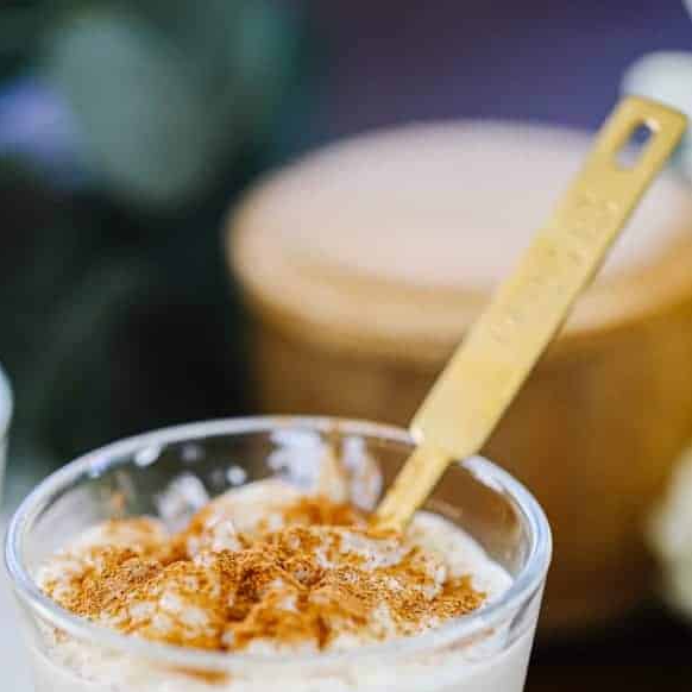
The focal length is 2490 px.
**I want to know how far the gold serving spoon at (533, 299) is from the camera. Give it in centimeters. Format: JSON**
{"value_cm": 39.3}

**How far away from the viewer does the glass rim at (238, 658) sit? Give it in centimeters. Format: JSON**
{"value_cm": 33.6}

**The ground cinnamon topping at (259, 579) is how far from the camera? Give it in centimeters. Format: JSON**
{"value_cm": 35.5}

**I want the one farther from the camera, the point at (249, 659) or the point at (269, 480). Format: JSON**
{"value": "point at (269, 480)"}

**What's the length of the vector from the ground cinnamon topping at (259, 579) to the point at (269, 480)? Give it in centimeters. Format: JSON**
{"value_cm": 5.3}

